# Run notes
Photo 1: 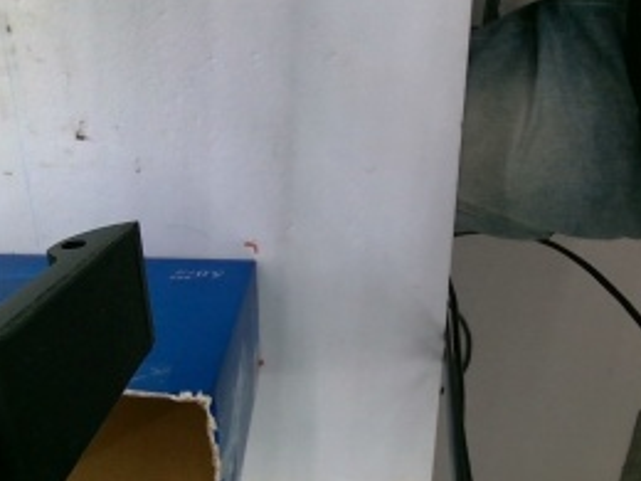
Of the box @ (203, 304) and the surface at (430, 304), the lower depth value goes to the box @ (203, 304).
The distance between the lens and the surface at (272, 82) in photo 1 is 356 mm.
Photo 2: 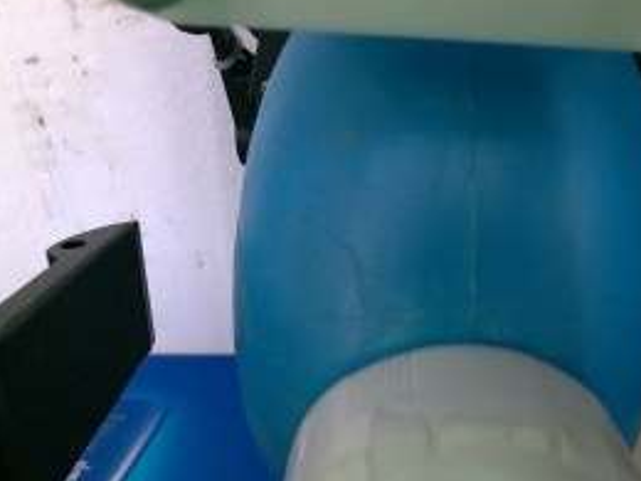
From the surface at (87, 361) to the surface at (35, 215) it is 273 mm.
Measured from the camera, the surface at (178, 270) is 325 mm away.
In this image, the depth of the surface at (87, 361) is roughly 83 mm.
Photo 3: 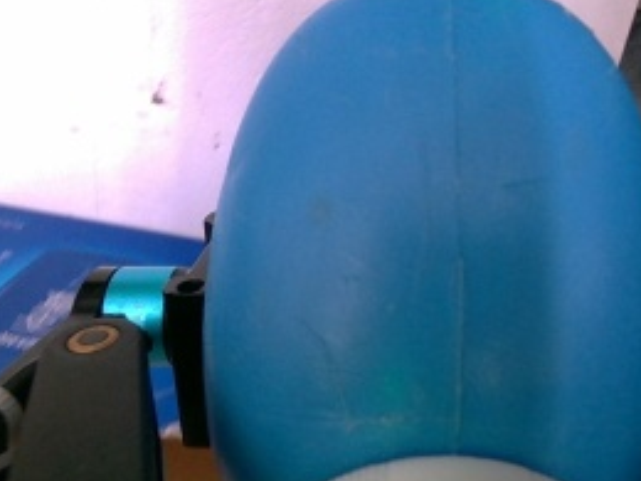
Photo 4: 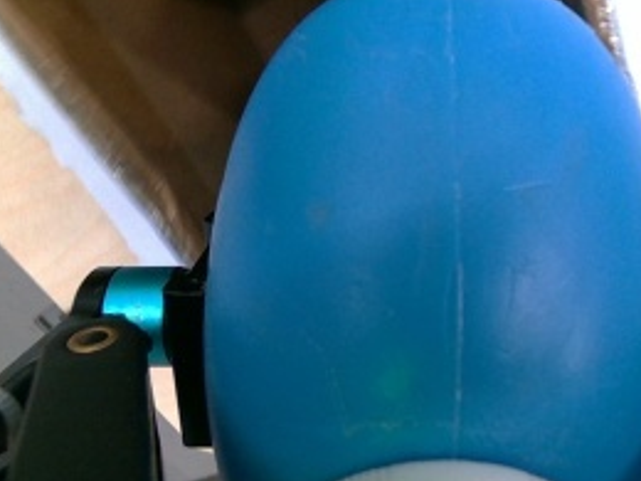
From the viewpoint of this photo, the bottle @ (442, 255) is 62 mm away.
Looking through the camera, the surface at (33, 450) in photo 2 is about 71 mm away.
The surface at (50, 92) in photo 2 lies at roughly 289 mm from the camera.
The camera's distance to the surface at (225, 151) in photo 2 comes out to 291 mm.
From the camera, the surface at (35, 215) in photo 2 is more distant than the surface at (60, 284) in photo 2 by 244 mm.
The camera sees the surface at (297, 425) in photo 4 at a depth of 65 mm.
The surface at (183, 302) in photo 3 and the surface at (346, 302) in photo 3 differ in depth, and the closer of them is the surface at (346, 302) in photo 3.
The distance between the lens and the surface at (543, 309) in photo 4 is 61 mm.
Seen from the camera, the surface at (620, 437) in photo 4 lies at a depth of 62 mm.
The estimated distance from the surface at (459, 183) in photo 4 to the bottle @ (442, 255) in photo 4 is 9 mm.
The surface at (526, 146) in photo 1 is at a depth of 439 mm.
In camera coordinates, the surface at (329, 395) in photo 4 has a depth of 63 mm.
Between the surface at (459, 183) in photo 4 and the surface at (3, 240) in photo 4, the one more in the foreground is the surface at (459, 183) in photo 4.
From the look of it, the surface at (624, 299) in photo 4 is 64 mm from the camera.
